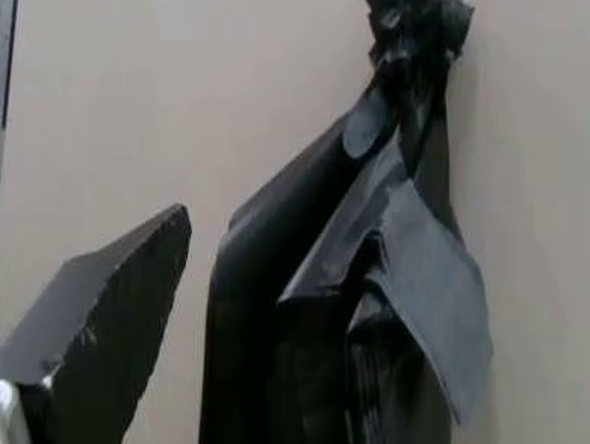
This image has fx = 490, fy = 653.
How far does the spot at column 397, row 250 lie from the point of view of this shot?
Close to 29 cm.
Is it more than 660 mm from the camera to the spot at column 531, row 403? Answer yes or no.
no
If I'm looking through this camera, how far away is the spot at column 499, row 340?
35 cm, roughly.
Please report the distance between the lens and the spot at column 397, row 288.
Estimated at 29 cm.
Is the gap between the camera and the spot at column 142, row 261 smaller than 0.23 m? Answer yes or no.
yes
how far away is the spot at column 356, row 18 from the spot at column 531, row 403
I'd say 27 cm.
